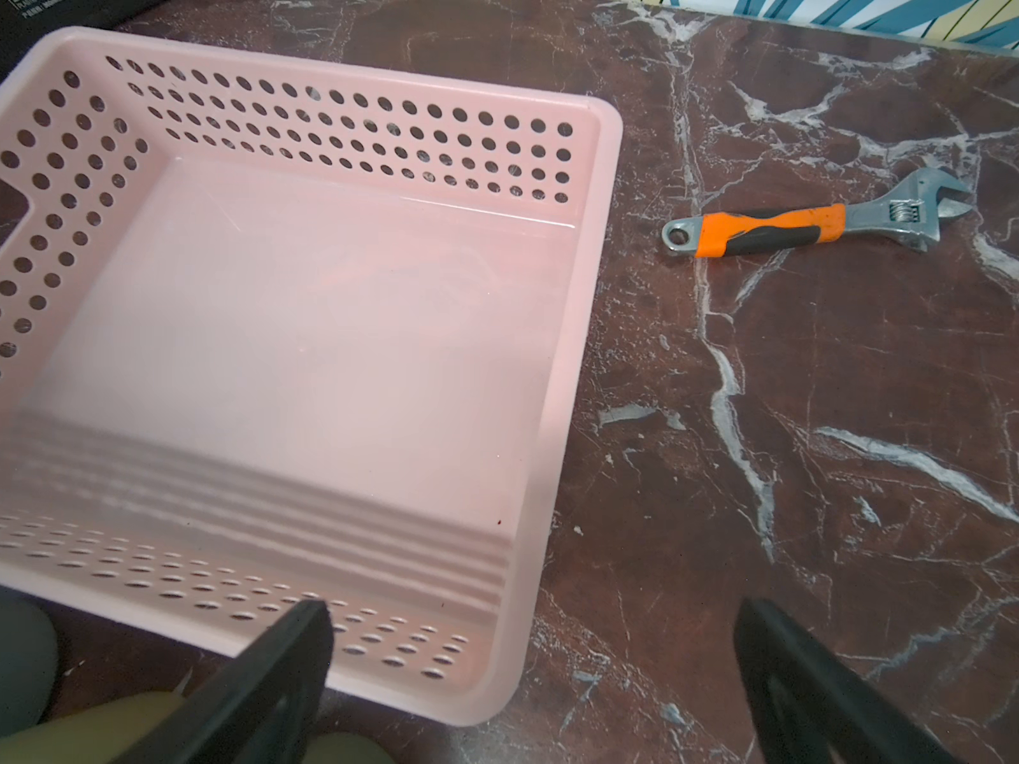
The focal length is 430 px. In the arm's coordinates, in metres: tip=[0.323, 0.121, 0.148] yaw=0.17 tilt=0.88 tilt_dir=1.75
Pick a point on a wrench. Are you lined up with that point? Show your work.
Wrench: at (904, 216)
Going straight down, the gripper lands at: (534, 607)
Offset right in the picture: about 0.238 m
Offset up in the picture: about 0.212 m
Picture right, in the arm's axes = (cos(yaw), sin(yaw)) = (cos(0.17), sin(0.17)) = (0.986, 0.169)
Picture up, in the arm's axes = (-sin(yaw), cos(yaw)) = (-0.169, 0.986)
Move = offset right * picture right + offset up * picture up = 0.238 * (0.986, 0.169) + 0.212 * (-0.169, 0.986) = (0.199, 0.249) m
Target = tip + move = (0.323, 0.121) + (0.199, 0.249) = (0.522, 0.370) m
Length of the move = sqrt(0.199^2 + 0.249^2) = 0.319 m
Lined up (within 0.02 m)? 0.319 >= 0.02, so no
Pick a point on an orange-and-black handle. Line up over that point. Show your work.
Orange-and-black handle: at (717, 234)
Going straight down, the gripper lands at: (534, 607)
Offset right in the picture: about 0.114 m
Offset up in the picture: about 0.196 m
Picture right, in the arm's axes = (cos(yaw), sin(yaw)) = (cos(0.17), sin(0.17)) = (0.986, 0.169)
Picture up, in the arm's axes = (-sin(yaw), cos(yaw)) = (-0.169, 0.986)
Move = offset right * picture right + offset up * picture up = 0.114 * (0.986, 0.169) + 0.196 * (-0.169, 0.986) = (0.079, 0.213) m
Target = tip + move = (0.323, 0.121) + (0.079, 0.213) = (0.402, 0.334) m
Length of the move = sqrt(0.079^2 + 0.213^2) = 0.227 m
Lined up already (within 0.02 m)? 0.227 >= 0.02, so no
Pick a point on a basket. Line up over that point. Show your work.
Basket: at (258, 343)
Going straight down, the gripper lands at: (534, 607)
Offset right in the picture: about -0.174 m
Offset up in the picture: about 0.132 m
Picture right, in the arm's axes = (cos(yaw), sin(yaw)) = (cos(0.17), sin(0.17)) = (0.986, 0.169)
Picture up, in the arm's axes = (-sin(yaw), cos(yaw)) = (-0.169, 0.986)
Move = offset right * picture right + offset up * picture up = -0.174 * (0.986, 0.169) + 0.132 * (-0.169, 0.986) = (-0.194, 0.101) m
Target = tip + move = (0.323, 0.121) + (-0.194, 0.101) = (0.129, 0.222) m
Length of the move = sqrt((-0.194)^2 + 0.101^2) = 0.219 m
Lined up already (within 0.02 m)? 0.219 >= 0.02, so no
